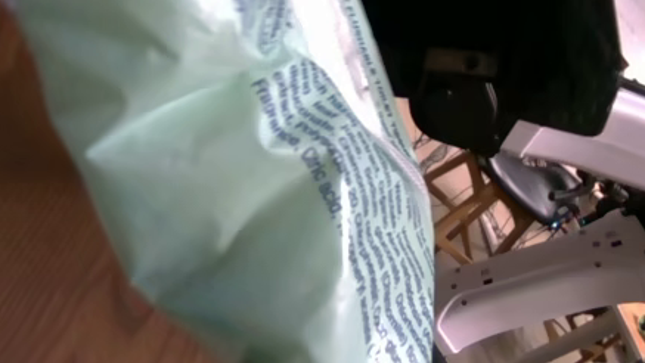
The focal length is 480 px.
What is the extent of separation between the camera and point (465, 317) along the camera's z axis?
1.323 feet

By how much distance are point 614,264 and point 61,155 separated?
1.646 ft

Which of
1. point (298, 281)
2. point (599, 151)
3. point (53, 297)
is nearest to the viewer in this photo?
point (298, 281)

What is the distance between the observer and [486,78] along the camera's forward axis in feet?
0.57

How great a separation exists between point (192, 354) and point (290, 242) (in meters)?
0.44

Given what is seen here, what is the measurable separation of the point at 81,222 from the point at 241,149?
44.9 cm

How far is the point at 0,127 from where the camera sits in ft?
1.50

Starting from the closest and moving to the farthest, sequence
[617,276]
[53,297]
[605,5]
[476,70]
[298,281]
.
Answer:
[298,281] → [605,5] → [476,70] → [617,276] → [53,297]

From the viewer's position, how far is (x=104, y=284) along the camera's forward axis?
1.431ft

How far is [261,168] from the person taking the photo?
0.06 m

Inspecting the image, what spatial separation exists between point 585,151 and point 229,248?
270mm

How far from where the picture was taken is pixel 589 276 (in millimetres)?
359

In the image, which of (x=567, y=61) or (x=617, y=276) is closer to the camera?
(x=567, y=61)

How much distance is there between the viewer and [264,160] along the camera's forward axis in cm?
6.2

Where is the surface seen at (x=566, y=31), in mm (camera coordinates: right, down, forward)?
(74, -45, 138)

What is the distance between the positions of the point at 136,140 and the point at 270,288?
2.4 cm

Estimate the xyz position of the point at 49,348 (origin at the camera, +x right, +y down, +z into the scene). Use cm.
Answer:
(-20.5, 12.6, 38.0)

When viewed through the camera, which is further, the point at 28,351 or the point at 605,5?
the point at 28,351

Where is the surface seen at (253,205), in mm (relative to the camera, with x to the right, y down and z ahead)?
(-9, 3, 62)

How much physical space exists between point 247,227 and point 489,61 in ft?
0.45

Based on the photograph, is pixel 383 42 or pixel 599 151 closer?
pixel 383 42

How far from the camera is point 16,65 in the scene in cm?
50.9

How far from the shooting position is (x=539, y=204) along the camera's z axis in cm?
196.8
